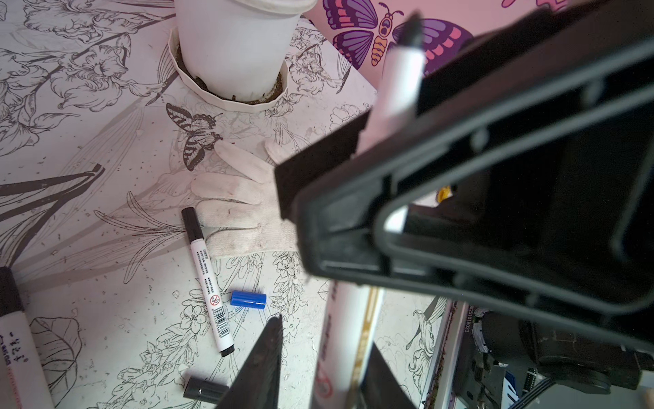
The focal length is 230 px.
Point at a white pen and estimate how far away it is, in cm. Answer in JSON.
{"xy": [198, 246], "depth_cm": 22.8}
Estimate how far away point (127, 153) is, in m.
0.24
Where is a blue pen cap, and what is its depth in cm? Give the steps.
Position in the image: (250, 300)
Endpoints: (231, 298), (265, 301)
Apparent size = √((265 - 231)² + (301 - 298)²) = 34 px
Real size ≈ 3.3 cm
Distance = focal length · real size / apparent size = 230 · 3.3 / 34 = 22.3 cm
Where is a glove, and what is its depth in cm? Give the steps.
Position in the image: (264, 233)
Endpoints: (222, 140), (255, 252)
Apparent size = √((255 - 222)² + (252 - 140)²) = 117 px
Real size ≈ 13.5 cm
Distance = focal length · real size / apparent size = 230 · 13.5 / 117 = 26.5 cm
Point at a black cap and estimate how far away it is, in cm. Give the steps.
Position in the image: (189, 217)
Endpoints: (186, 207), (196, 239)
Apparent size = √((196 - 186)² + (239 - 207)²) = 34 px
Real size ≈ 3.3 cm
Distance = focal length · real size / apparent size = 230 · 3.3 / 34 = 22.3 cm
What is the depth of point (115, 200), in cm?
22.4
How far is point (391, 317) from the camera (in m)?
0.30
